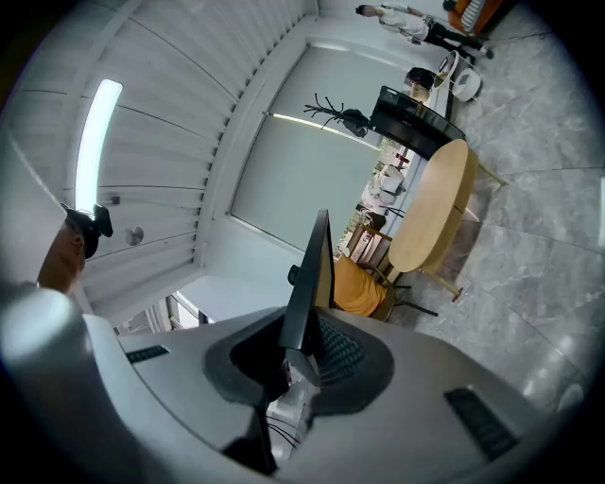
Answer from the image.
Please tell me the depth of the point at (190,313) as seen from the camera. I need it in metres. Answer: 3.37m
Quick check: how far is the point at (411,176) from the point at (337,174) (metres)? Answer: 0.95m
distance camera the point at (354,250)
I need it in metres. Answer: 1.43m
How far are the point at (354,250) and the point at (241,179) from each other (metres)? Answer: 2.00m
